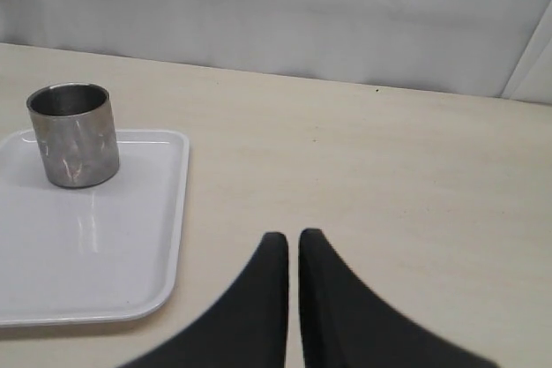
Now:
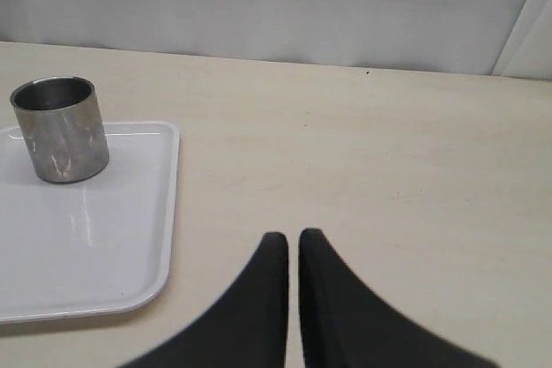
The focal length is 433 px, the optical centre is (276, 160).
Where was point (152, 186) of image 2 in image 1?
[160, 195]
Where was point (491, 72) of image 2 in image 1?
[500, 95]
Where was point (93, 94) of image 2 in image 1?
[107, 102]
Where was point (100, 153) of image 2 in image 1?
[110, 160]
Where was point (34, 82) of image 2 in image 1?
[51, 87]
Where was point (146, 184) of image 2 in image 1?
[155, 192]
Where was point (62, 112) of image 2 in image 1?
[76, 118]
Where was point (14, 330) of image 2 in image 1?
[19, 333]
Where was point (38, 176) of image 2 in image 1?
[49, 180]
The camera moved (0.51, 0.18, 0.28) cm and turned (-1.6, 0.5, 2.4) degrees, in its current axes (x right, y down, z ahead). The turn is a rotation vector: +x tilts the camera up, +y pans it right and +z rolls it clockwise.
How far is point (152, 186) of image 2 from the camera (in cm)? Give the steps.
In image 1: (160, 195)
Lens distortion: small
Without the rotation = (160, 195) rotated by (1.6, -0.5, -2.4) degrees = (157, 188)
Parallax in x = 157 - 152 = 5 px, too small to triangulate
Estimated depth ~ 43.3 cm
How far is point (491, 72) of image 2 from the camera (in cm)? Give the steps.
In image 1: (500, 95)
Lens distortion: small
Without the rotation = (500, 95) rotated by (1.6, -0.5, -2.4) degrees = (493, 74)
Parallax in x = 493 - 491 = 2 px, too small to triangulate
Estimated depth ~ 71.9 cm
